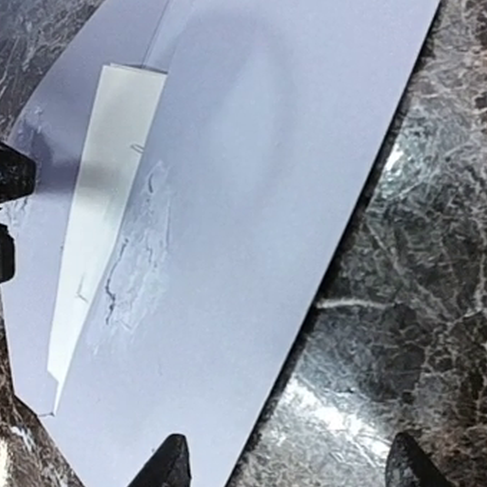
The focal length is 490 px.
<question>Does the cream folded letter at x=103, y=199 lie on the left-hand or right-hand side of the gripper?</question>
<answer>left</answer>
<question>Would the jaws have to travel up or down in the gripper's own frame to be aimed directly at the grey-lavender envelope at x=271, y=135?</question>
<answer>up</answer>
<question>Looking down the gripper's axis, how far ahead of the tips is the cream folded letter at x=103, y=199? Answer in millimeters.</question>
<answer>108 millimeters</answer>
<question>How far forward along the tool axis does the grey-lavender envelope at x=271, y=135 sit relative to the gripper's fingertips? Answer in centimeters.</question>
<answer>7.6 centimeters</answer>
